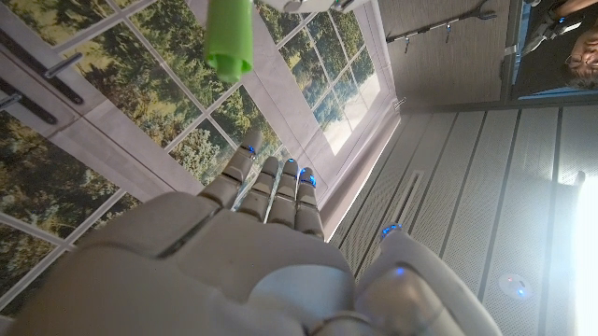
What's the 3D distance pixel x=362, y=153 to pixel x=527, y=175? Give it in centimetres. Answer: Around 108.5 centimetres
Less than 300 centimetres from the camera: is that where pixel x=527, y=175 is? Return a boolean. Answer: True
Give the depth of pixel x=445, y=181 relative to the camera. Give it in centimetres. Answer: Around 146.1 centimetres
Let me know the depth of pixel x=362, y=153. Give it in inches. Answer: Around 37.7 inches
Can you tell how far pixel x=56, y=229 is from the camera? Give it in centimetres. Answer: Around 35.4 centimetres
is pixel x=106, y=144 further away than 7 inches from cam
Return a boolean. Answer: True
